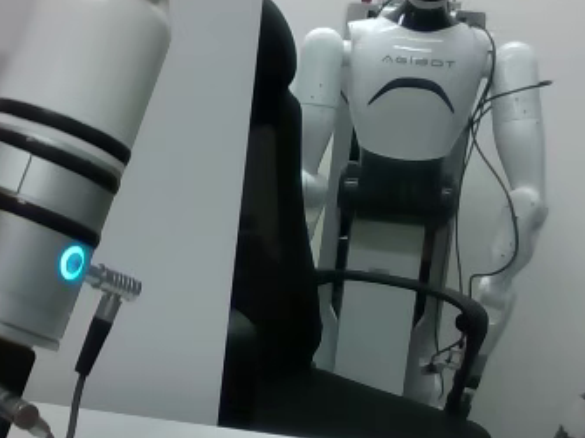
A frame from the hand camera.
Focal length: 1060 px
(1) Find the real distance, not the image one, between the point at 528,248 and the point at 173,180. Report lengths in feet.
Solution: 5.3 feet
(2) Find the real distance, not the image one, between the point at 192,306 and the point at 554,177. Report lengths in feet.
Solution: 6.8 feet
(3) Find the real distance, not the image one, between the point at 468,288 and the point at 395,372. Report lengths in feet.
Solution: 1.1 feet
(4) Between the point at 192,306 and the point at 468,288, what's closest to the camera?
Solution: That's the point at 192,306.
